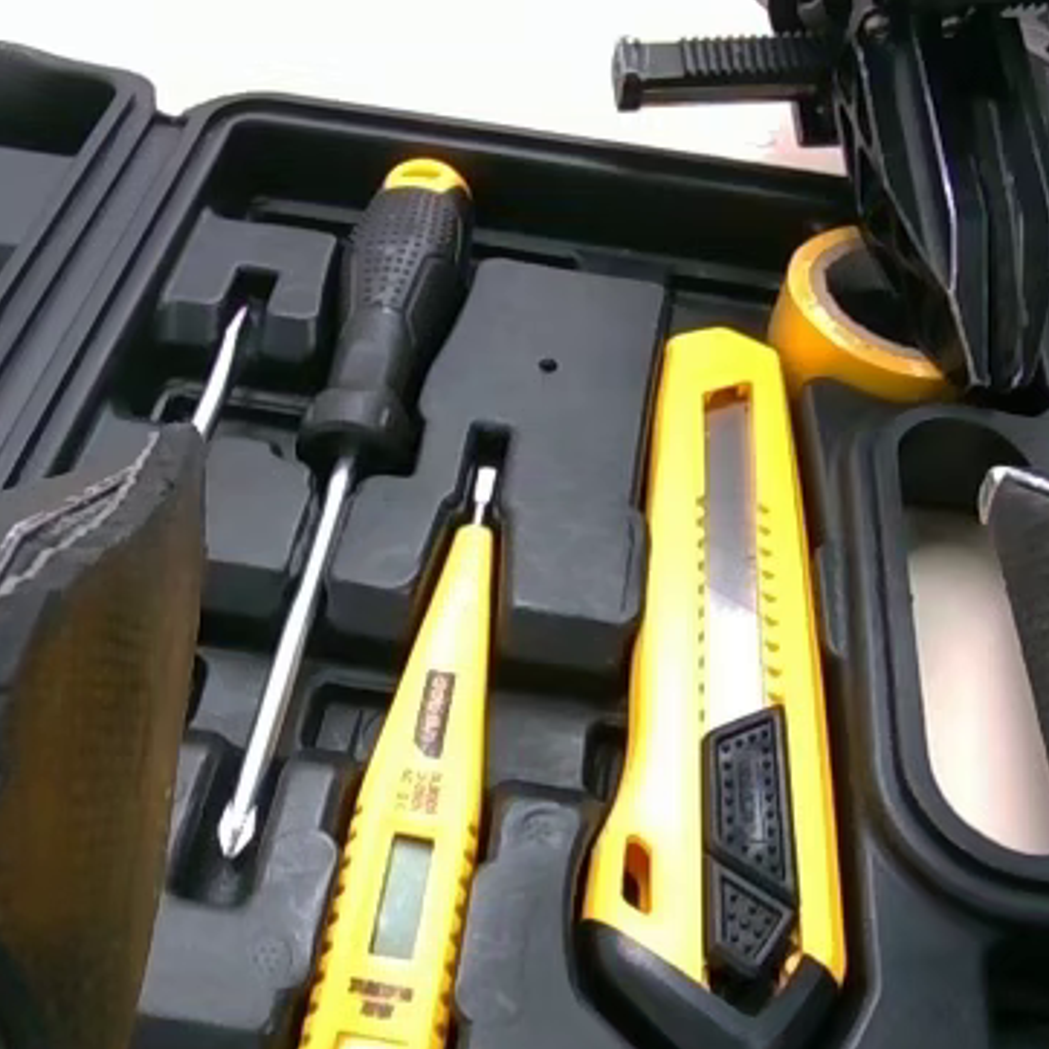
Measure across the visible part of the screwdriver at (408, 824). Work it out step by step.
Physical span ≈ 1.7 cm
Edges: (353, 814), (475, 838)
Span in the image = √((475 - 353)² + (838 - 814)²) = 124 px
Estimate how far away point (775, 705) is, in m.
0.170
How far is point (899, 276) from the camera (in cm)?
22.8
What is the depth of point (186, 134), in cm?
24.1
